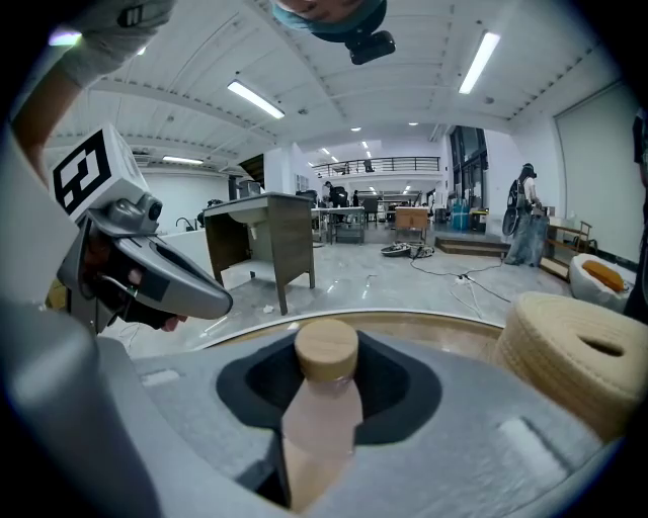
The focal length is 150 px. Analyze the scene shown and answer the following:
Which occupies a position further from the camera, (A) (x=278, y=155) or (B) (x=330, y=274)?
(A) (x=278, y=155)

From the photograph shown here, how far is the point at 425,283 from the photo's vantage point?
1.289 meters

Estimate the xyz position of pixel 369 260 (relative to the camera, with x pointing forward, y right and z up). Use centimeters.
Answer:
(212.2, 59.9, -8.2)

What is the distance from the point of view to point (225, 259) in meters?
1.313

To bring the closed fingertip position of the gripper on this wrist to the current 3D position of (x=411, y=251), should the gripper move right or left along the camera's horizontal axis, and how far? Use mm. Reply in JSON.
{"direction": "right", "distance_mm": 1283}

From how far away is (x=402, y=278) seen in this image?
1.452 metres

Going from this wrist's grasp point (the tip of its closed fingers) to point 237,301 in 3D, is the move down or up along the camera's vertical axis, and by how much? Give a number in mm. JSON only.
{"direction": "down", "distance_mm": 347}

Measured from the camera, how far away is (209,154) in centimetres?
331.7

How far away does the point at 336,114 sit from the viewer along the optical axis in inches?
106.31

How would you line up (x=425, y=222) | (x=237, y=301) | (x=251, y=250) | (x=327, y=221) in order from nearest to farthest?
(x=237, y=301), (x=251, y=250), (x=425, y=222), (x=327, y=221)

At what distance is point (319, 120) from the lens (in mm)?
2947

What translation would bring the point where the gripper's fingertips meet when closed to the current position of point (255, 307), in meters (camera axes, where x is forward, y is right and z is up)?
(0.983, -0.546, -0.354)

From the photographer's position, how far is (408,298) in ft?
3.550

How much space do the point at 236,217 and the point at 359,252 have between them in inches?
79.97

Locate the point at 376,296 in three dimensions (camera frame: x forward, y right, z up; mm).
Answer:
(1155, 390, -335)

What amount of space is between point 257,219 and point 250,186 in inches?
180.85

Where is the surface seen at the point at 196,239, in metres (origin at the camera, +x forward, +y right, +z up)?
(1.654, -1.712, 0.204)

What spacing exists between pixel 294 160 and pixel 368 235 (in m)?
2.898

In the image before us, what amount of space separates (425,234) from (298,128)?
3957 mm

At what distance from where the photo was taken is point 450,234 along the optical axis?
287.4 cm

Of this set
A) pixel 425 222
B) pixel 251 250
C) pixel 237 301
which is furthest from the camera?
pixel 425 222

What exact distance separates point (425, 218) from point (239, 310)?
3.138 m

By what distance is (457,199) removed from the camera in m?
3.596

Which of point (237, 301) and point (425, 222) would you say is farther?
point (425, 222)

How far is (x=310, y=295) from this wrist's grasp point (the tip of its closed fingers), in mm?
1171

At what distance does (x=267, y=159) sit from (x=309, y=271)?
451.5 centimetres
